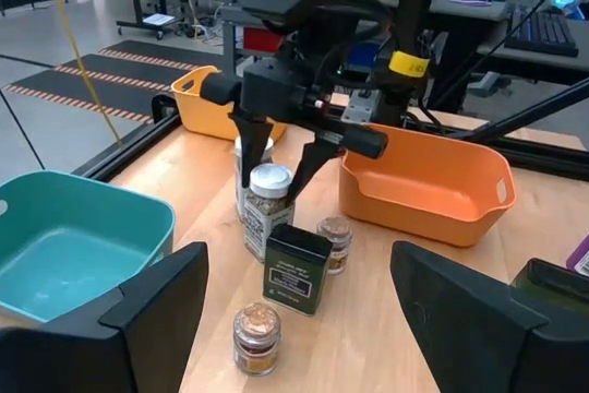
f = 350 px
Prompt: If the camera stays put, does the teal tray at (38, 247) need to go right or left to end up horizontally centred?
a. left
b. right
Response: b

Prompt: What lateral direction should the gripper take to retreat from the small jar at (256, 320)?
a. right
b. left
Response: a

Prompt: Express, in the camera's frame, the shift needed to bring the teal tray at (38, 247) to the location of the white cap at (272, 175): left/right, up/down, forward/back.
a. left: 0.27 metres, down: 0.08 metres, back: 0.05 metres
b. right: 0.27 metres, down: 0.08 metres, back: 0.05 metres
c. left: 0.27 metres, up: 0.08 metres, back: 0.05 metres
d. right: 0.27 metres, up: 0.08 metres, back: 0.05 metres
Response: d

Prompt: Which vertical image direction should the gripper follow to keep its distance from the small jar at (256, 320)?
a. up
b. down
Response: a

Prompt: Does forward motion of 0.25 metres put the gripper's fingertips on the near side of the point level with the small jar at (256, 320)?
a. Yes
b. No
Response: b

